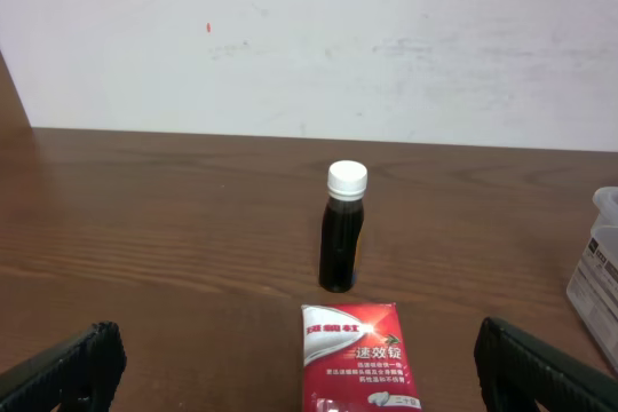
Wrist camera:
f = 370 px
**Would rotating the camera to the left push the container at (610, 291) further from the centre of view?**
yes

**Which border of the image, left or right, is farther from the container at (610, 291)?**
left

